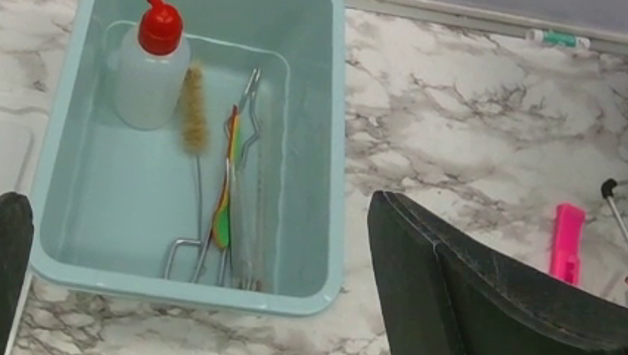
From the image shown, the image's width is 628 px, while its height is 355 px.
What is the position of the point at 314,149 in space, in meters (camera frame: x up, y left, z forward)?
(0.023, 0.001, 0.513)

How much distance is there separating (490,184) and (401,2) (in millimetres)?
237

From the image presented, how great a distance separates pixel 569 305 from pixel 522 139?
68.7 cm

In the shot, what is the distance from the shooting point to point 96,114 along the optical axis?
56.6 cm

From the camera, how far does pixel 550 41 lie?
0.822 m

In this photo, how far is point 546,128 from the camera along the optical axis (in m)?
0.762

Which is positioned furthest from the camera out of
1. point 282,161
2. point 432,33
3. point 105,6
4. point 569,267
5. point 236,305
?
point 432,33

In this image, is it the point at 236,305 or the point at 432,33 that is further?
the point at 432,33

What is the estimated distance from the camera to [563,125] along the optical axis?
77.2 cm

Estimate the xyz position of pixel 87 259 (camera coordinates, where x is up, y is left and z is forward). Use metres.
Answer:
(-0.069, 0.191, 0.524)

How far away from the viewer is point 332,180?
0.472 meters

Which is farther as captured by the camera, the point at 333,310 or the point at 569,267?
the point at 569,267

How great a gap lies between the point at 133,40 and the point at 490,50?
455 millimetres

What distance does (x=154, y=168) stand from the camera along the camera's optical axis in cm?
57.6

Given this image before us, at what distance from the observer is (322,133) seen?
505 mm

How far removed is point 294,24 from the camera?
57.7cm

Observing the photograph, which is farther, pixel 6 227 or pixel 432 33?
pixel 432 33

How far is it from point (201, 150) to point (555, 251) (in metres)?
0.375

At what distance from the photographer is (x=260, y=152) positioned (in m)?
0.614

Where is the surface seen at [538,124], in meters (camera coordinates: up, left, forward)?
(0.062, -0.253, 0.761)

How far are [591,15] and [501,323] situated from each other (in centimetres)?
85.1

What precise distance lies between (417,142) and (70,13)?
15.12 inches

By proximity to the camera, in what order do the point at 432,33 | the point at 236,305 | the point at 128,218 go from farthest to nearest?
the point at 432,33, the point at 128,218, the point at 236,305
